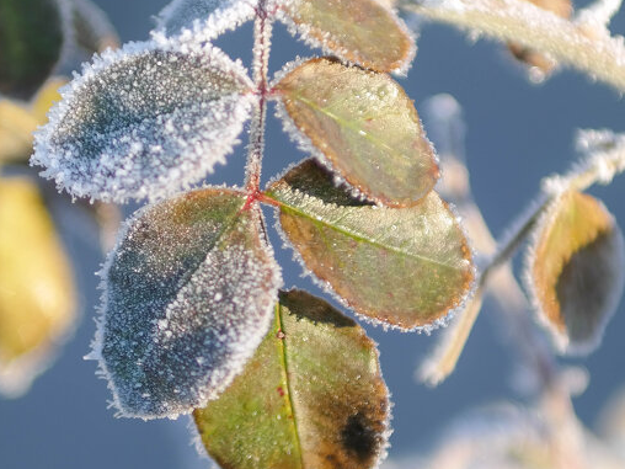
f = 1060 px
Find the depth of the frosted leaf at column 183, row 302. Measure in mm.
122 millimeters from the camera.
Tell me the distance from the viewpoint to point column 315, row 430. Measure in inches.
That's 5.0 inches.
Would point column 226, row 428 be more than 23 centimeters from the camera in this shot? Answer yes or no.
no
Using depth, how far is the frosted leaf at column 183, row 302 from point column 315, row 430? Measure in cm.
The distance is about 2.2 centimeters.
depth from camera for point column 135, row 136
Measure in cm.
It's roughly 12.3 centimeters from the lens.
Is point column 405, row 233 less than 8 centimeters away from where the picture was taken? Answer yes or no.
no
